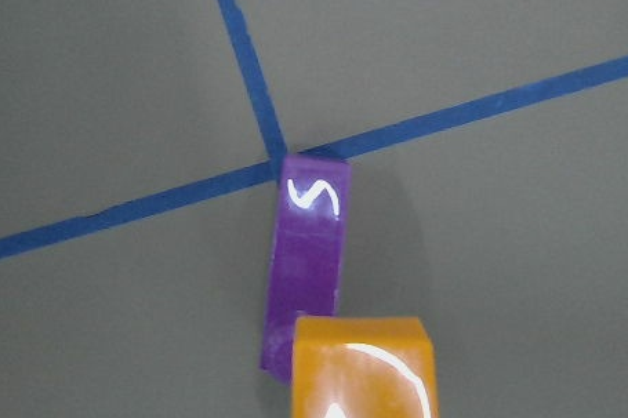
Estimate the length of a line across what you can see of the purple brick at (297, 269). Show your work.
Physical size ≈ 3.0 cm
Opposite edges: (271, 266), (340, 274)
Apparent size = √((340 − 271)² + (274 − 266)²) = 69 px
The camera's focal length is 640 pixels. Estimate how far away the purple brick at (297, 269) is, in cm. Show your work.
Depth = focal length × physical size ÷ apparent size = 640 × 3.0 ÷ 69 = 27.8 cm
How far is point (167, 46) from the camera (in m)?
0.307
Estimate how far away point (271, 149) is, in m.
0.309
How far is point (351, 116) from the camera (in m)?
0.307
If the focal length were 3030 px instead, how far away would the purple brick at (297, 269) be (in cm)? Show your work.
Depth = focal length × physical size ÷ apparent size = 3030 × 3.0 ÷ 69 = 131.7 cm
